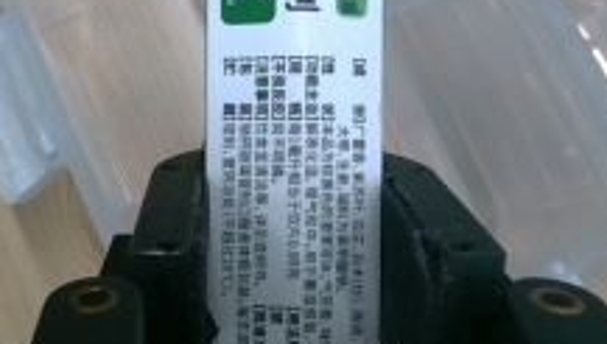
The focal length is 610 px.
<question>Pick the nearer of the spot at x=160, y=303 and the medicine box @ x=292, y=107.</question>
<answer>The spot at x=160, y=303</answer>
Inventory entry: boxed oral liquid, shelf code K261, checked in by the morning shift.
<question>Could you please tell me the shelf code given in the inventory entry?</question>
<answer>K261</answer>
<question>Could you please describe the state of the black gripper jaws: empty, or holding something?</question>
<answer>Holding something</answer>
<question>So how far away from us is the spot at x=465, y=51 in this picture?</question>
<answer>About 0.350 m</answer>
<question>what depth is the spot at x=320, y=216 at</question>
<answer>About 0.096 m</answer>
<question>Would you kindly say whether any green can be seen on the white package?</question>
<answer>Yes, at the top</answer>
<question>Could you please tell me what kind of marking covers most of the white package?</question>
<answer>Dark Chinese characters</answer>
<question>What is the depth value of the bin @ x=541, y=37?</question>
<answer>About 0.358 m</answer>
